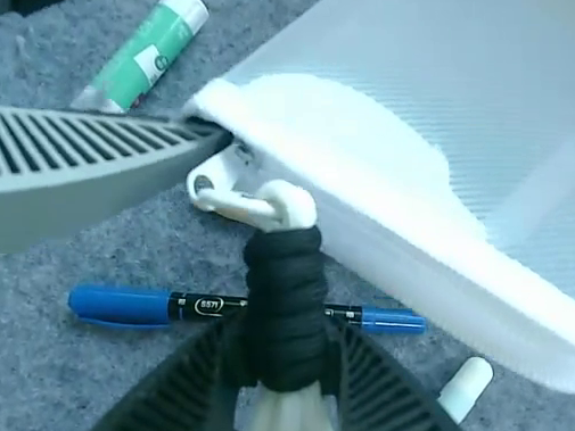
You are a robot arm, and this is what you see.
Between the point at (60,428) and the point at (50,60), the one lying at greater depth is the point at (50,60).
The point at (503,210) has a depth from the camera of 20 centimetres.
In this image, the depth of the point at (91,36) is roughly 25 centimetres.
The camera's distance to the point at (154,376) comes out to 10 centimetres.
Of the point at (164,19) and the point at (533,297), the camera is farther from the point at (164,19).
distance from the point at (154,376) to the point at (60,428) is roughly 13 centimetres
